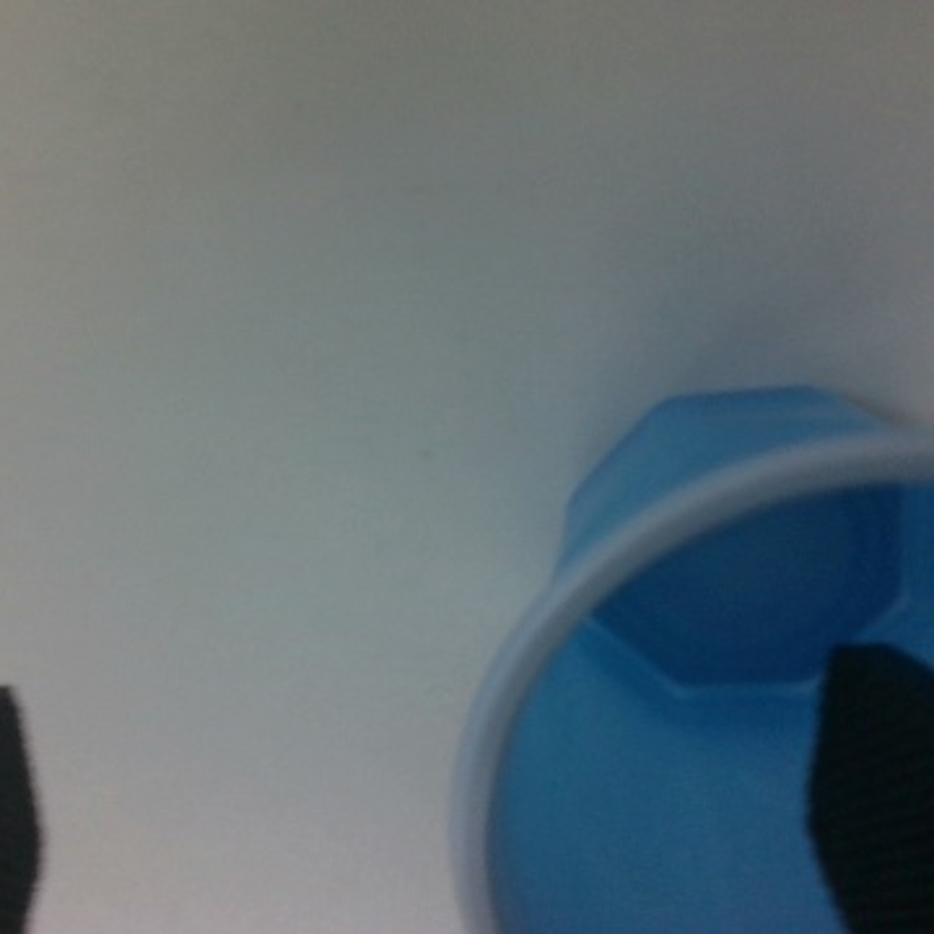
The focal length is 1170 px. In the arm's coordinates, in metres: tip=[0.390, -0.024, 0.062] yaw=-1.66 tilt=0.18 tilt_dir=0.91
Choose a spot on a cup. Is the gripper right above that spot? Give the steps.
Cup: pixel (761, 610)
Spot straight below the gripper: (462, 555)
Error right in the image ≈ 0.043 m
Error up in the image ≈ -0.007 m
Image right, in the arm's axes = (cos(yaw), sin(yaw)) = (cos(-1.66), sin(-1.66)) = (-0.089, -0.996)
Image up, in the arm's axes = (-sin(yaw), cos(yaw)) = (0.996, -0.089)
Move = error right × image right + error up × image up = 0.043 × (-0.089, -0.996) + (-0.007) × (0.996, -0.089) = (-0.011, -0.042) m
Goal = tip + move = (0.390, -0.024) + (-0.011, -0.042) = (0.379, -0.066) m
Distance to move = √((-0.011)² + (-0.042)²) = 0.043 m
Lined up (within 0.02 m)? 0.043 ≥ 0.02, so no
